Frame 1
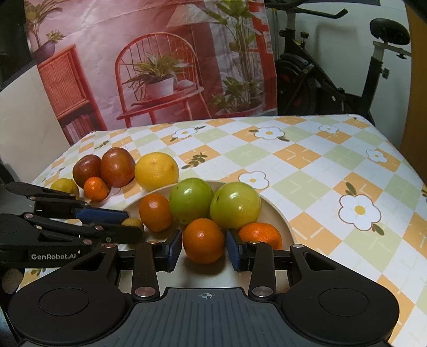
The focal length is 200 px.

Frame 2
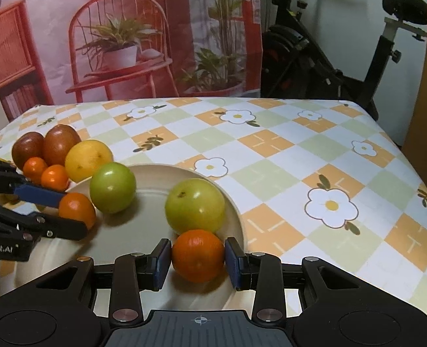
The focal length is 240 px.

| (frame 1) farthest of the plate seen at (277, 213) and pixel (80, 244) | plate seen at (277, 213) |
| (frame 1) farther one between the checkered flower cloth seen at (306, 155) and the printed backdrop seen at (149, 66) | printed backdrop |
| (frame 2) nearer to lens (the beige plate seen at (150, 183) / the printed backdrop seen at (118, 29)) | beige plate |
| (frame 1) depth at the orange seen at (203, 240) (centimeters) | 13.5 |
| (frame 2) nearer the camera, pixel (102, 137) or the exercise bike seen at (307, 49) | pixel (102, 137) |
